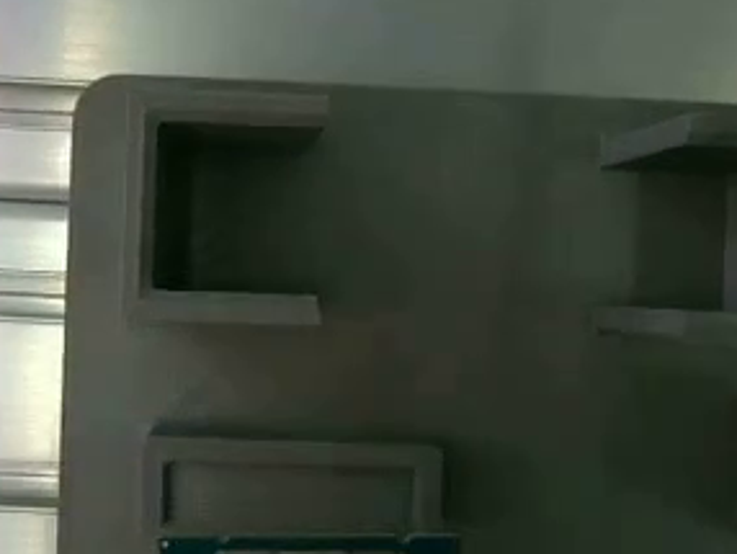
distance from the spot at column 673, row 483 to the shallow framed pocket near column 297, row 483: 8.1 cm.
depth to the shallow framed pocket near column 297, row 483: 19.6 cm.
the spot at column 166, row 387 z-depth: 20.4 cm.
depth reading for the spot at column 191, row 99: 16.9 cm.
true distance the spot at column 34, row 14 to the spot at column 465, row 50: 9.0 cm.
